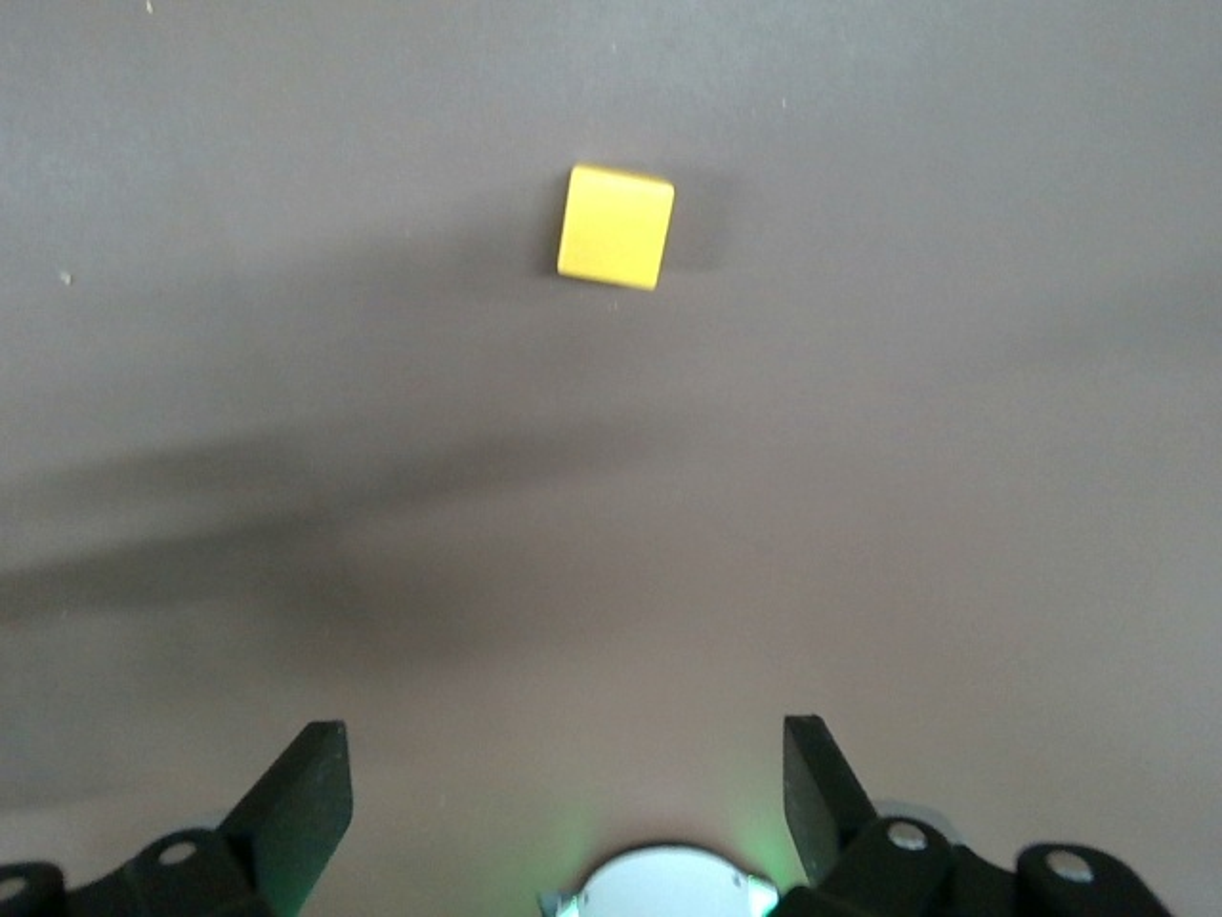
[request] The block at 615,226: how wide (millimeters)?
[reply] 53 mm
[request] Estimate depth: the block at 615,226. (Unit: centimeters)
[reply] 36.7 cm
